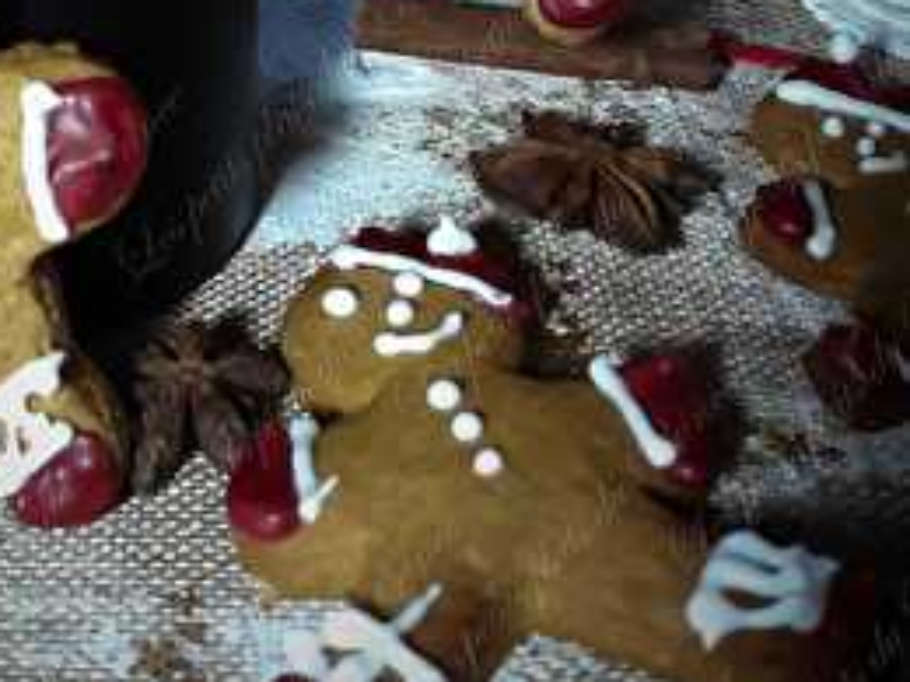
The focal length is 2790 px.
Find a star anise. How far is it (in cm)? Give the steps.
Pixel: (593, 180)
Endpoints: (474, 155), (691, 204)
Size in pixels = sqrt((691 - 474)^2 + (204 - 155)^2) = 222 px
True size: about 3.2 cm
Depth = focal length * true size / size in pixels = 2790 * 3.2 / 222 = 40.2 cm
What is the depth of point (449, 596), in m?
0.325
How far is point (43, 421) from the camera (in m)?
0.341
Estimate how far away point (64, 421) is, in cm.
34.2
